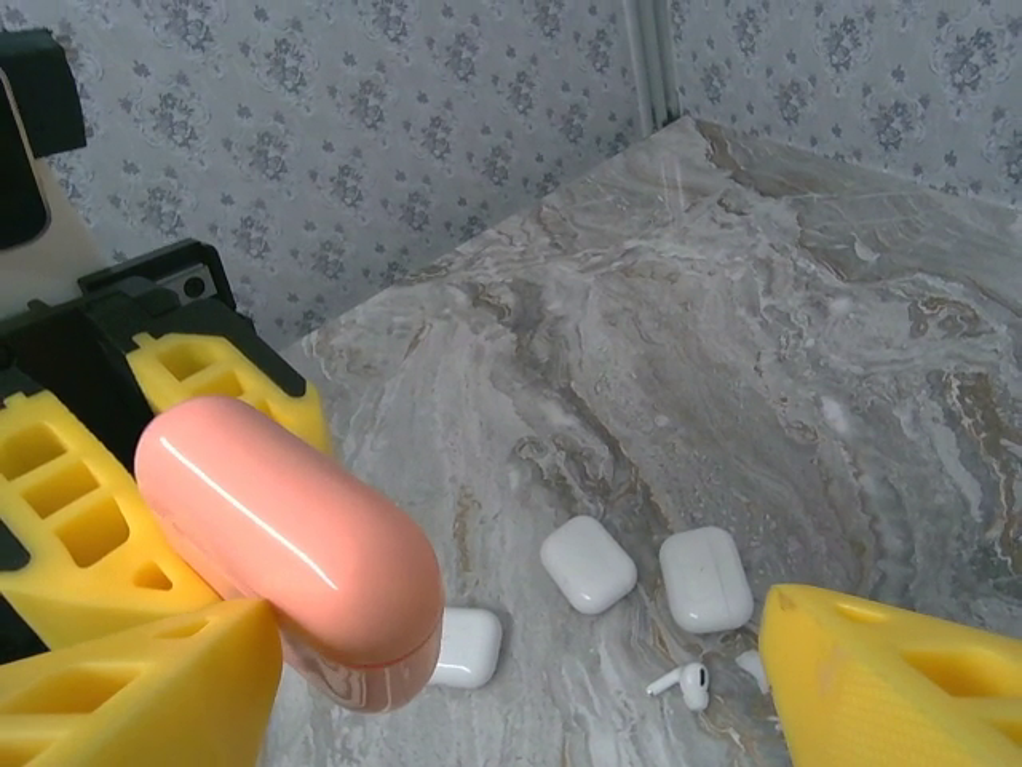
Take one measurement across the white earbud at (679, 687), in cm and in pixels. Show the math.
True size ≈ 3.1 cm
Endpoints: (647, 687), (708, 687)
Apparent size = 708 - 647 = 61 px
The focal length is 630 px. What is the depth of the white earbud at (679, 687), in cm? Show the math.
Distance from the camera = focal length · true size / apparent size = 630 · 3.1 / 61 = 32.0 cm
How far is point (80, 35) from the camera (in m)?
0.512
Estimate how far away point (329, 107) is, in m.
0.634
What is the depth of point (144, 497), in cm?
10.4
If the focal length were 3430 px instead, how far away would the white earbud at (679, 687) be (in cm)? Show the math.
Distance from the camera = focal length · true size / apparent size = 3430 · 3.1 / 61 = 174.3 cm
